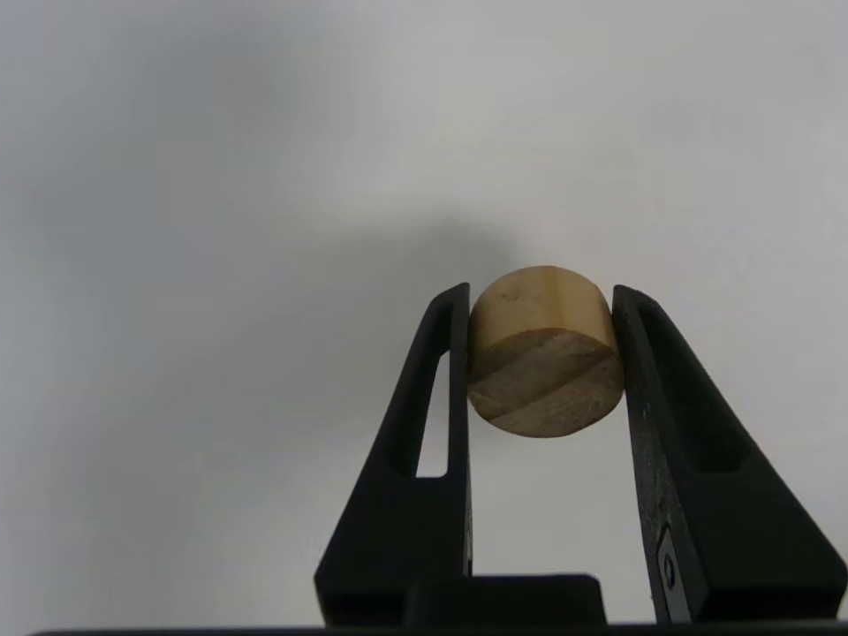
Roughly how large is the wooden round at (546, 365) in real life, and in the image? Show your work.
Real size ≈ 3.8 cm
Edge pixels: (546, 266), (546, 436)
Apparent size = 436 - 266 = 170 px
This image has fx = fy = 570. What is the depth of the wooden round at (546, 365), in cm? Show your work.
Distance = focal length * real size / apparent size = 570 * 3.8 / 170 = 12.7 cm
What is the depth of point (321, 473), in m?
0.209
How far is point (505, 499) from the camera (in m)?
0.203
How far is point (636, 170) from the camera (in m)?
0.163
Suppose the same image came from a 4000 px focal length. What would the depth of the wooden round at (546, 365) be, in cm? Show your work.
Distance = focal length * real size / apparent size = 4000 * 3.8 / 170 = 89.4 cm
